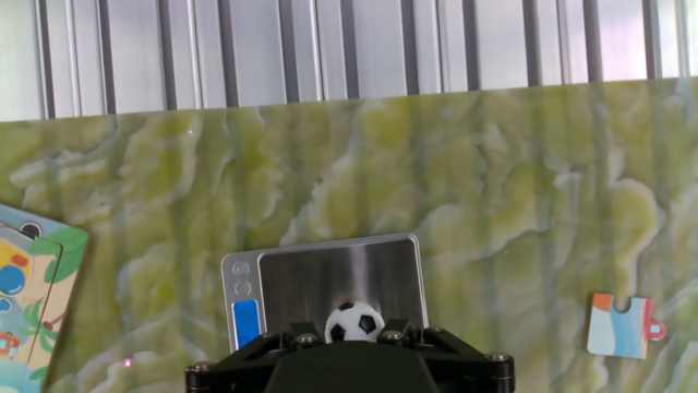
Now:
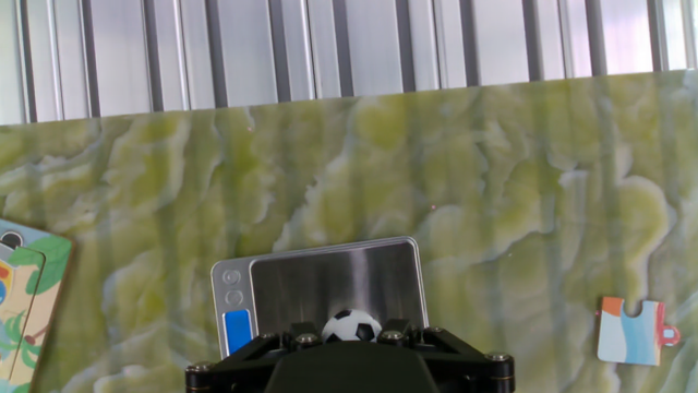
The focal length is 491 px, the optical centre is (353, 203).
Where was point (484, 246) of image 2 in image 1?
[482, 243]
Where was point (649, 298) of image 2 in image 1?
[637, 295]
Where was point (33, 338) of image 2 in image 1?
[50, 324]
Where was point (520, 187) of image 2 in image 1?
[517, 187]
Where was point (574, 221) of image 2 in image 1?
[567, 220]
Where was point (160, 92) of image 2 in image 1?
[174, 91]
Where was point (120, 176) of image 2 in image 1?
[135, 171]
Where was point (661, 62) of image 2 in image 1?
[655, 70]
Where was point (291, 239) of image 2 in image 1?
[297, 234]
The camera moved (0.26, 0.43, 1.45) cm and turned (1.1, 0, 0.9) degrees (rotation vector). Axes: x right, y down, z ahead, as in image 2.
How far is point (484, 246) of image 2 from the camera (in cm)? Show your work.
Match in image 1: (482, 243)
Lens distortion: small
With the camera's turn undone = (482, 243) rotated by (-1.1, 0, -0.9) degrees = (483, 250)
Parallax in y = 250 - 246 = 4 px, too small to triangulate
Estimated depth: about 31.2 cm
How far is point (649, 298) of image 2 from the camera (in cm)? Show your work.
Match in image 1: (637, 295)
Lens distortion: small
With the camera's turn undone = (637, 295) rotated by (-1.1, 0, -0.9) degrees = (640, 300)
Parallax in x = 640 - 649 = -9 px, too small to triangulate
Estimated depth: about 31.4 cm
